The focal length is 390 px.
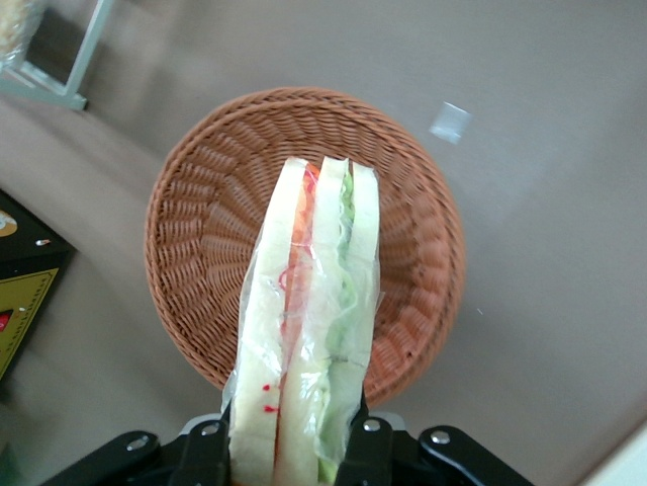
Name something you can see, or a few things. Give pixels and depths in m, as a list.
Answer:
- basket (202, 233): 0.410 m
- sandwich (308, 324): 0.136 m

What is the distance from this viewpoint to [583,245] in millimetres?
347

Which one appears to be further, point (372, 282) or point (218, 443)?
point (372, 282)

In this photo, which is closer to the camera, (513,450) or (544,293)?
(544,293)

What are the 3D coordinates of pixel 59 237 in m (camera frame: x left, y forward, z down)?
(0.315, 0.459, -0.014)

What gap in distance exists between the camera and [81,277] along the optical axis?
46.7 centimetres

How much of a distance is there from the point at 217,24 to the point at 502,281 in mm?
375

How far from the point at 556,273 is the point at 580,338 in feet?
0.211

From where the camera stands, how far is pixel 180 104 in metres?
0.410

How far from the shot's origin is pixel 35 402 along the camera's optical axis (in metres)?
0.509

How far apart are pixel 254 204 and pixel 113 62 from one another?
0.739ft

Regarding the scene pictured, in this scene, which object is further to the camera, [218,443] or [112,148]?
[112,148]

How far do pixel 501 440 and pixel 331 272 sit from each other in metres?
0.341

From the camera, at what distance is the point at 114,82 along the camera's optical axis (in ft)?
1.388

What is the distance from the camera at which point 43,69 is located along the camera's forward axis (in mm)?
439

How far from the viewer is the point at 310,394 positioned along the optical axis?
0.122 meters

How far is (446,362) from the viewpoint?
38.7 cm

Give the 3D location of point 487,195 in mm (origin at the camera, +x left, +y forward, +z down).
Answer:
(-147, 358, -48)
